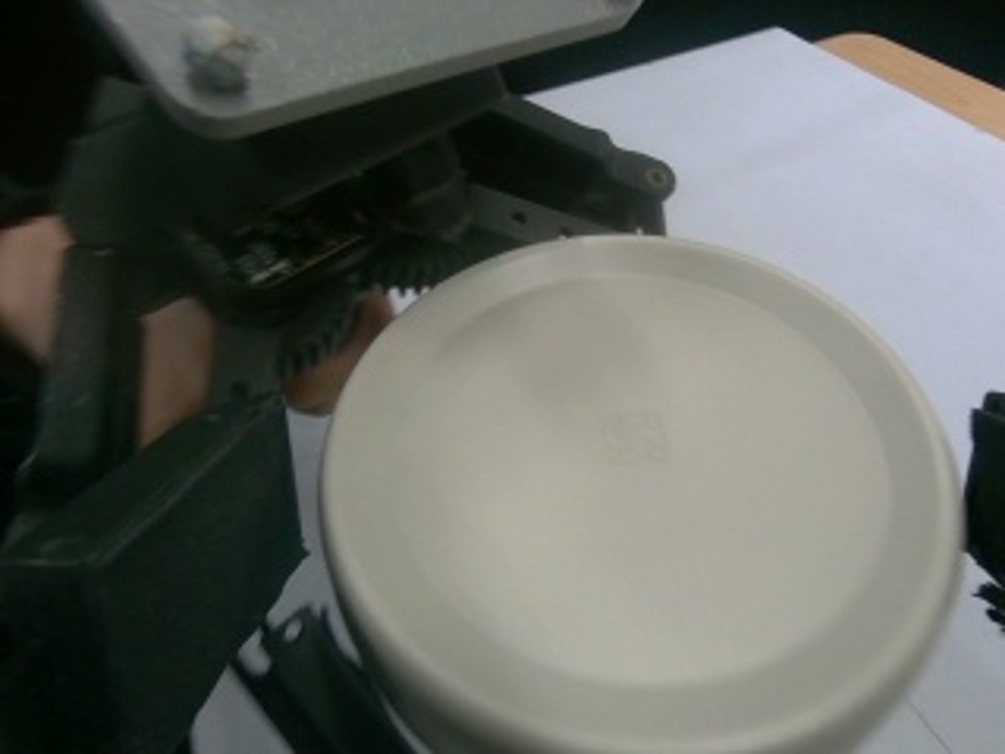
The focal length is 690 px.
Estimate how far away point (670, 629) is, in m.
0.07
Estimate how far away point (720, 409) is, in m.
0.09
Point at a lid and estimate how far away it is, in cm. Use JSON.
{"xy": [642, 494], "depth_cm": 7.8}
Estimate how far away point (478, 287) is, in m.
0.10
